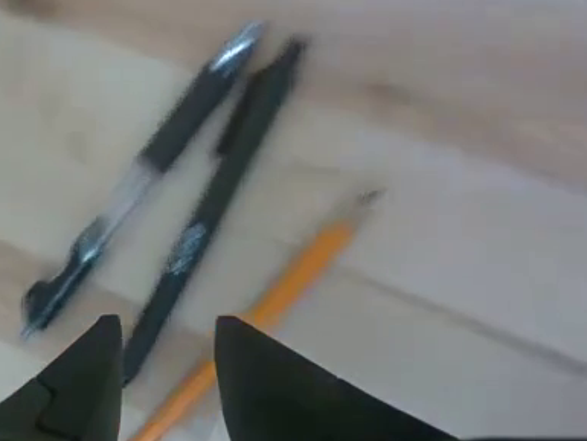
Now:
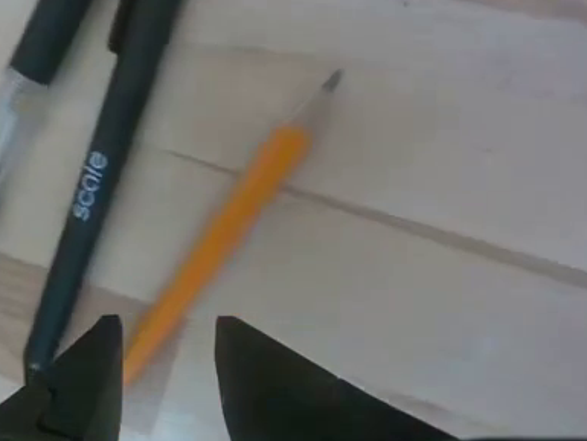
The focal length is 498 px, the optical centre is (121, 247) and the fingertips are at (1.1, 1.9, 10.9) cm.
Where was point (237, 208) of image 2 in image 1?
[295, 277]
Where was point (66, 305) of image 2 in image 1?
[153, 337]
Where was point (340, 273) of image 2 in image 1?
[368, 335]
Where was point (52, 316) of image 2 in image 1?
[141, 344]
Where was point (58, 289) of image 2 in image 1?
[149, 323]
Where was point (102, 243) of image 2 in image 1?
[189, 291]
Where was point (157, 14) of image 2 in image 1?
[253, 137]
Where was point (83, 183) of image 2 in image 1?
[182, 246]
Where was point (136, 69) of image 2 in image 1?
[232, 170]
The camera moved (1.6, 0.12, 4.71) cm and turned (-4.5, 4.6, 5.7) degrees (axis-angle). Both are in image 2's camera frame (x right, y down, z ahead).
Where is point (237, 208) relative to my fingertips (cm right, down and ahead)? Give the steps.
In image 1: (295, 277)
Lens distortion: small
Corrected for the turn = (295, 277) rotated by (4.5, -4.6, -5.7) degrees = (251, 223)
Disparity in y = 223 - 208 = 15 px
Pixels from centre = 223 - 247 = -24 px
Depth = (focal length · move down - pixels from centre · move ahead) / disparity = (498 · 0.12 - (-24) · 4.71) / 15 = (59.76 - (-113.04)) / 15 = 172.8 / 15 = 11.5 cm
Right of the camera = (x - centre x) · depth / focal length = (237 - 121) · 11.5 / 498 = 2.7 cm
Down from the camera = (y - centre y) · depth / focal length = (208 - 247) · 11.5 / 498 = -0.9 cm
From the fingertips = (right, down, depth) - fingertips = (2.7, -0.9, 11.5) - (1.1, 1.9, 10.9) = (1.6, -2.8, 0.6) cm
Between the fingers? no
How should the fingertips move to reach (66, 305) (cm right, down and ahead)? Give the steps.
In image 1: (153, 337)
Lens distortion: small
Corrected for the turn = (153, 337) rotated by (4.5, -4.6, -5.7) degrees = (120, 295)
Disparity in x = 120 - 66 = 54 px
Pixels from centre = 120 - 121 = -1 px
Depth = (focal length · move right - pixels from centre · move ahead) / disparity = (498 · 1.6 - (-1) · 4.71) / 54 = (796.8 - (-4.71)) / 54 = 801.51 / 54 = 14.8 cm
Right of the camera = (x - centre x) · depth / focal length = (66 - 121) · 14.8 / 498 = -1.6 cm
Down from the camera = (y - centre y) · depth / focal length = (305 - 247) · 14.8 / 498 = 1.7 cm
From the fingertips = (right, down, depth) - fingertips = (-1.6, 1.7, 14.8) - (1.1, 1.9, 10.9) = (-2.7, -0.2, 3.9) cm
Between the fingers? no
